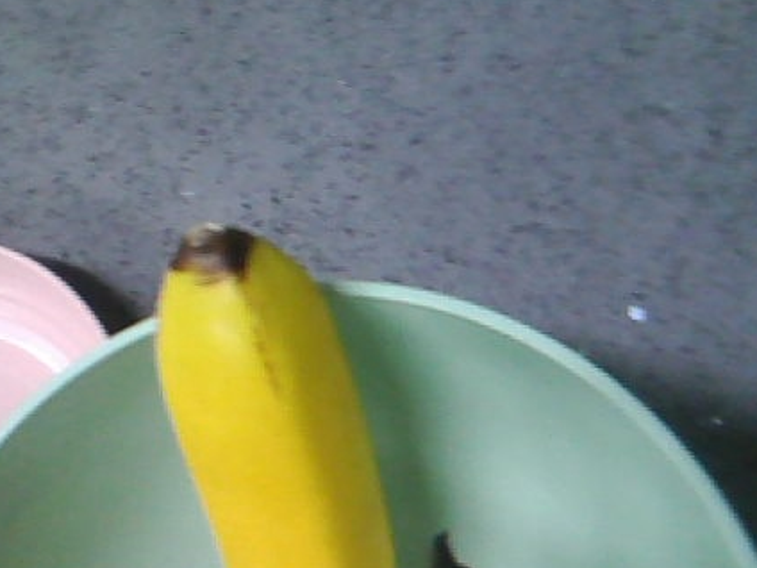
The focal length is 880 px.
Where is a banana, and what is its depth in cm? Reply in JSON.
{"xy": [257, 384], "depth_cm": 17.2}
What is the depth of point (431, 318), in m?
0.195
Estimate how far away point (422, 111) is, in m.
0.314
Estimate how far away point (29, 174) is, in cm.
35.6
